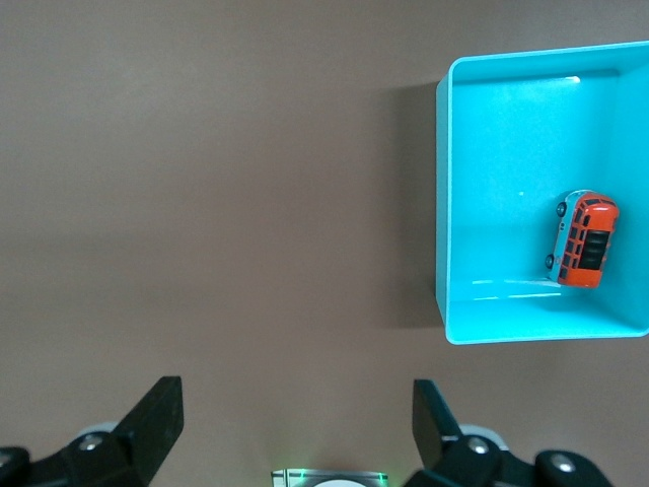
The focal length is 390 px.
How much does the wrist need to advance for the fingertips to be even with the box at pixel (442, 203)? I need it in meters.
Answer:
0.316 m
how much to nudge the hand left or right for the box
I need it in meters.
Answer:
0.153 m right
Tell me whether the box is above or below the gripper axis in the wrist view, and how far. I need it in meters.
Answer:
0.074 m up
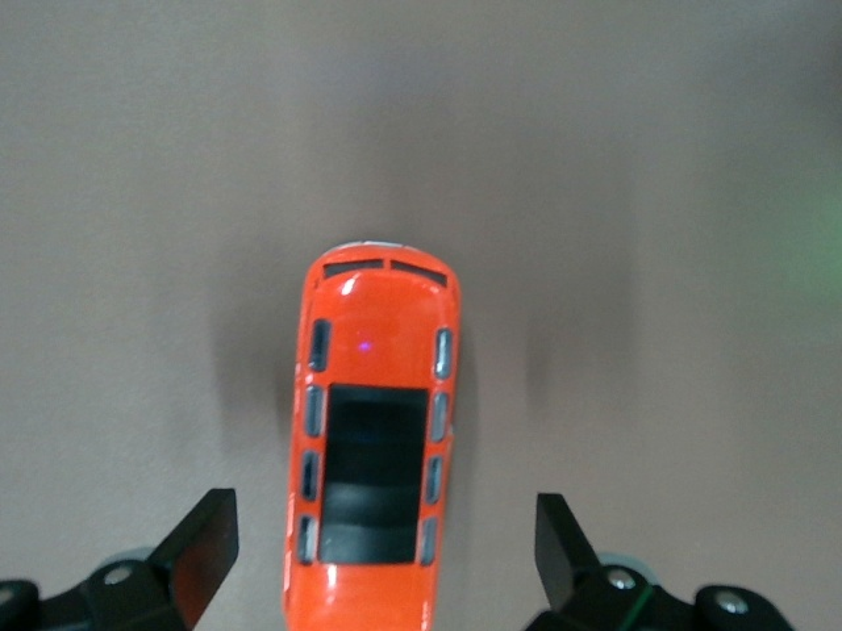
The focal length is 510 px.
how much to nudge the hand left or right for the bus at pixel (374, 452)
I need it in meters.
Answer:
0.005 m left
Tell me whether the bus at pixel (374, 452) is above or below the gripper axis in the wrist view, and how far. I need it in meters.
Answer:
0.018 m up
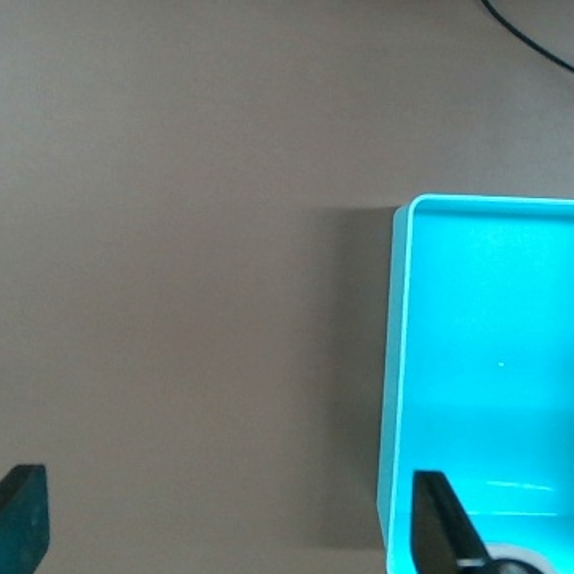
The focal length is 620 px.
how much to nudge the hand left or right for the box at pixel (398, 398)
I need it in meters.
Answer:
0.114 m right
